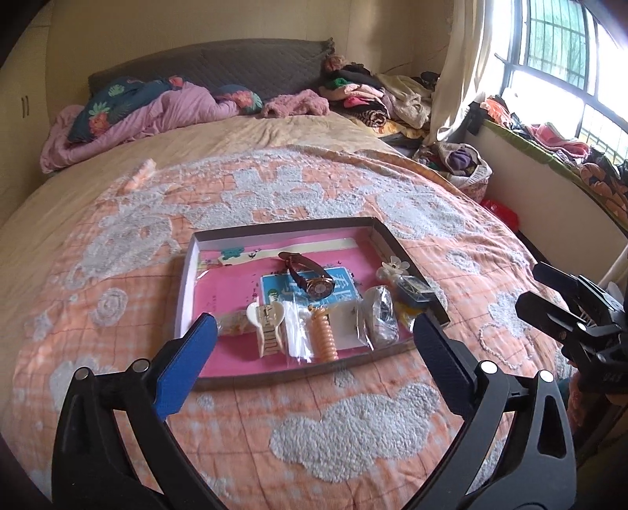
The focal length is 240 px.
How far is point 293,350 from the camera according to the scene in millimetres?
230

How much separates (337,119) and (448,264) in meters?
1.179

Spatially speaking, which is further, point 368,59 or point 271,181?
point 368,59

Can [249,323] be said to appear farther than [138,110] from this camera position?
No

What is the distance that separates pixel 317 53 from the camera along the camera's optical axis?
1513 millimetres

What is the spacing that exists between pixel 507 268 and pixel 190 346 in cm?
53.6

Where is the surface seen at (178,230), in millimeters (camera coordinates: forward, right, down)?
(389, -244, -35)

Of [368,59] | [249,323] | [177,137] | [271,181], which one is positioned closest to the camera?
[249,323]

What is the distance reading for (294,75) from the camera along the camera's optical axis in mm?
1578

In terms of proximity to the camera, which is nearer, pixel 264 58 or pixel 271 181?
pixel 271 181

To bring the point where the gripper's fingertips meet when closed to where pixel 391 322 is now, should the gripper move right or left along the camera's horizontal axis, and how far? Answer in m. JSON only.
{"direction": "right", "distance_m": 0.089}

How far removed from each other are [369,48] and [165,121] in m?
1.904

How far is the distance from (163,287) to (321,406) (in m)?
0.256

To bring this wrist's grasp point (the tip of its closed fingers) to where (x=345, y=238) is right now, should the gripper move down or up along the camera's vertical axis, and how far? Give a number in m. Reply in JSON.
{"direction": "up", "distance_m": 0.054}

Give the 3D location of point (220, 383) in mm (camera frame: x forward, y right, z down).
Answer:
(191, -87, 125)

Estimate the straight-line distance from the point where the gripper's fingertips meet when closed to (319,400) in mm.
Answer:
140

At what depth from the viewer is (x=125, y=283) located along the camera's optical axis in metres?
0.278

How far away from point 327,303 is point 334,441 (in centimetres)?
16.7

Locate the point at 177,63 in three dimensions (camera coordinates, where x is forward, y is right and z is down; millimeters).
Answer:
(1232, -1062, -1453)

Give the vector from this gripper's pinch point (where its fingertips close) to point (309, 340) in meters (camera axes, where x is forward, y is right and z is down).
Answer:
(0.113, -0.004, 0.061)

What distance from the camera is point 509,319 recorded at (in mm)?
289

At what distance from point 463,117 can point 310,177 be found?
1.614 m

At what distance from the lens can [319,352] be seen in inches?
9.30

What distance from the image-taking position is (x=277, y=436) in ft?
0.581

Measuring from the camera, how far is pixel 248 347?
0.801 ft

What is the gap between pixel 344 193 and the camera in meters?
0.538

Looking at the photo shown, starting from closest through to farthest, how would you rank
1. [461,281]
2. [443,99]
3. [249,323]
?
[249,323]
[461,281]
[443,99]
